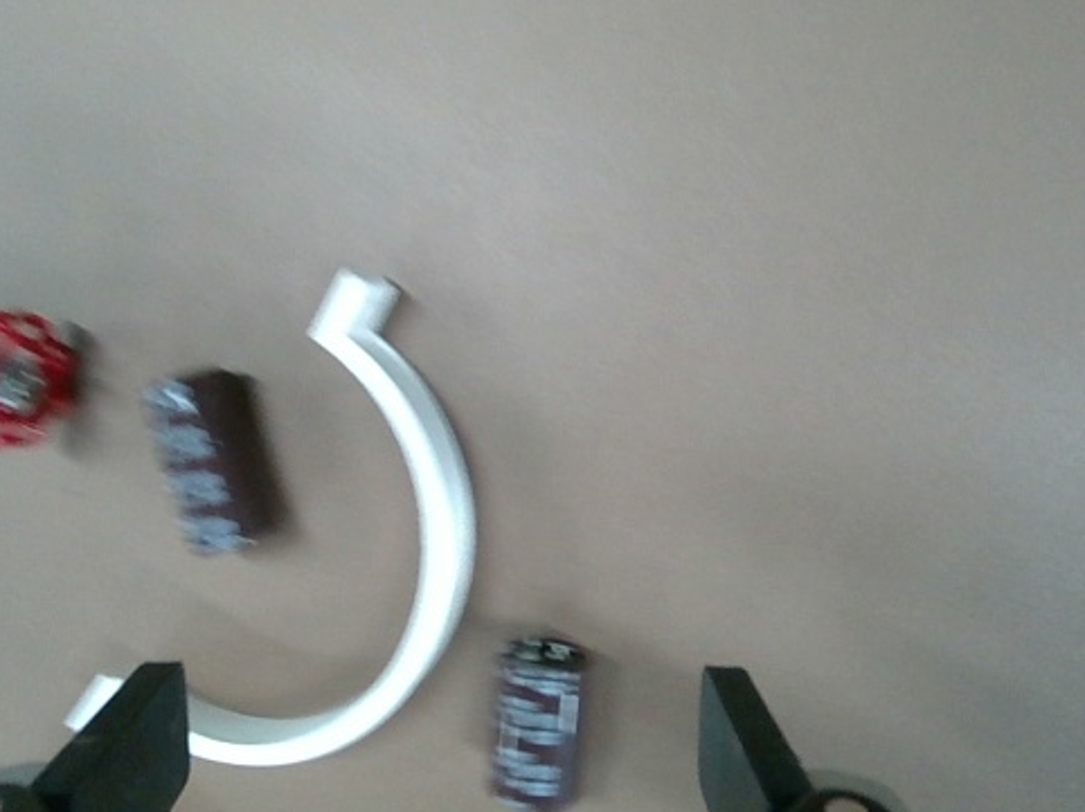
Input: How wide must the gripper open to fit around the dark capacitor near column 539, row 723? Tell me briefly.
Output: The dark capacitor near column 539, row 723 measures 2.7 centimeters across.
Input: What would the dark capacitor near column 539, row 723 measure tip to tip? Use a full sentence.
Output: The longest side of the dark capacitor near column 539, row 723 is approximately 5.2 centimeters.
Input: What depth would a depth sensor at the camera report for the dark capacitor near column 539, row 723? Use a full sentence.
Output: Relative to the camera, the dark capacitor near column 539, row 723 sits at a depth of 26.8 centimeters.
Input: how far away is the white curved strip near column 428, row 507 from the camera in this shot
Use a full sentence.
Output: Measured from the camera, the white curved strip near column 428, row 507 is 27.6 centimeters away.
